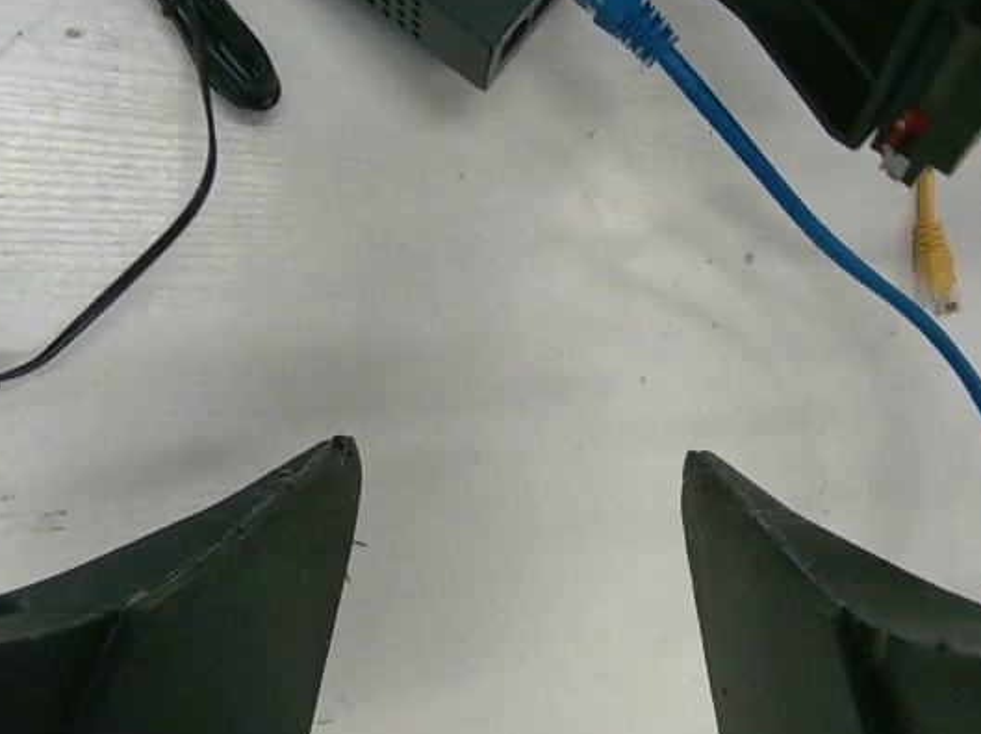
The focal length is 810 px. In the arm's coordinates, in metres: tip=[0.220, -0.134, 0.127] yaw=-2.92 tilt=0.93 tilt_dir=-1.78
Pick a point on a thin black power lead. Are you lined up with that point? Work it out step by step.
Thin black power lead: pixel (234, 69)
Where the gripper would land if lowered straight down: (346, 399)
Offset right in the image ≈ -0.033 m
Offset up in the image ≈ 0.095 m
Image right, in the arm's axes = (cos(yaw), sin(yaw)) = (cos(-2.92), sin(-2.92)) = (-0.976, -0.220)
Image up, in the arm's axes = (-sin(yaw), cos(yaw)) = (0.220, -0.976)
Move = offset right × image right + offset up × image up = -0.033 × (-0.976, -0.220) + 0.095 × (0.220, -0.976) = (0.053, -0.085) m
Target = tip + move = (0.220, -0.134) + (0.053, -0.085) = (0.273, -0.219) m
Distance to move = √(0.053² + (-0.085)²) = 0.100 m
Lined up (within 0.02 m)? 0.100 ≥ 0.02, so no
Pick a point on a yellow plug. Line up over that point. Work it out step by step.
Yellow plug: pixel (933, 258)
Where the gripper would land if lowered straight down: (346, 399)
Offset right in the image ≈ 0.269 m
Offset up in the image ≈ 0.054 m
Image right, in the arm's axes = (cos(yaw), sin(yaw)) = (cos(-2.92), sin(-2.92)) = (-0.976, -0.220)
Image up, in the arm's axes = (-sin(yaw), cos(yaw)) = (0.220, -0.976)
Move = offset right × image right + offset up × image up = 0.269 × (-0.976, -0.220) + 0.054 × (0.220, -0.976) = (-0.251, -0.112) m
Target = tip + move = (0.220, -0.134) + (-0.251, -0.112) = (-0.031, -0.246) m
Distance to move = √((-0.251)² + (-0.112)²) = 0.275 m
Lined up before moving (within 0.02 m)? 0.275 ≥ 0.02, so no
